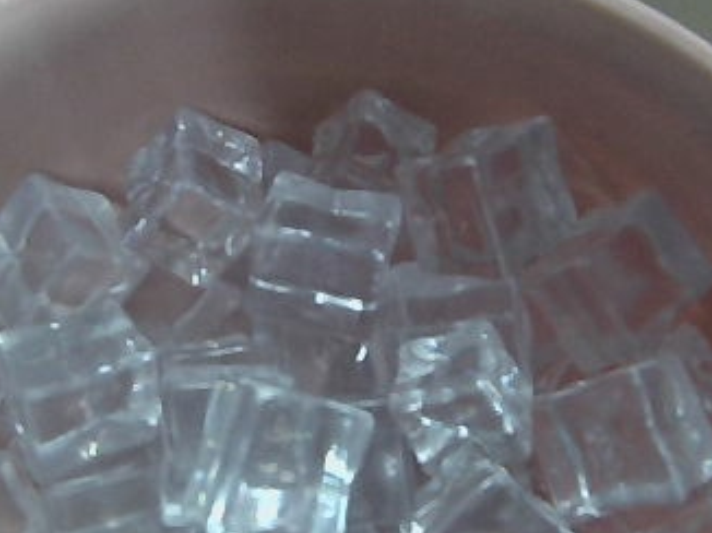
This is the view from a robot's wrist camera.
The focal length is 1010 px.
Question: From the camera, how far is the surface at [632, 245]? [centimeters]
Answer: I'd say 18.2 cm.

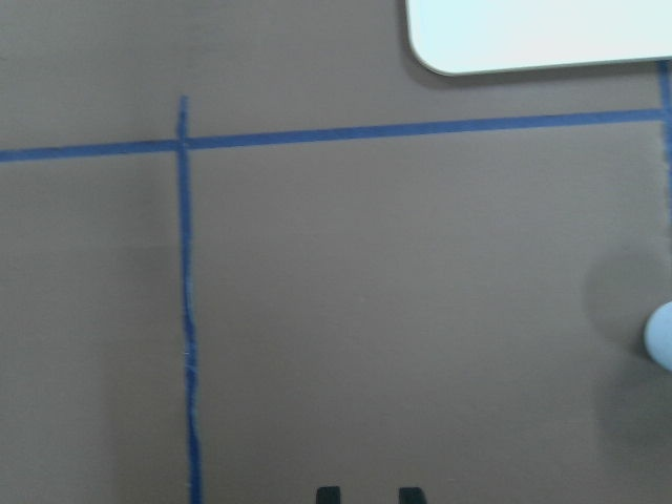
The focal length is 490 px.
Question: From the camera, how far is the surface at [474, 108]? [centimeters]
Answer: I'd say 40.0 cm.

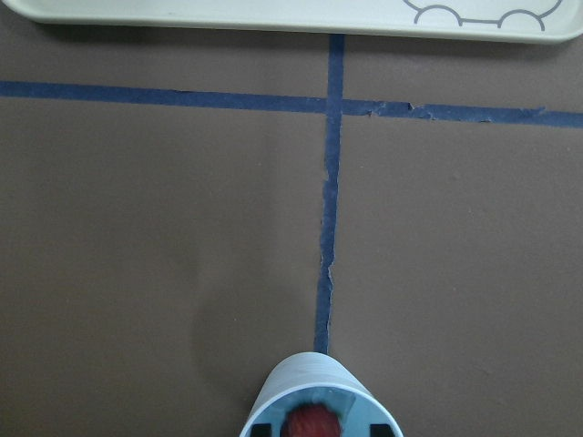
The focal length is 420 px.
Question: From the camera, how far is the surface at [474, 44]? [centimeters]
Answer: I'd say 27.0 cm.

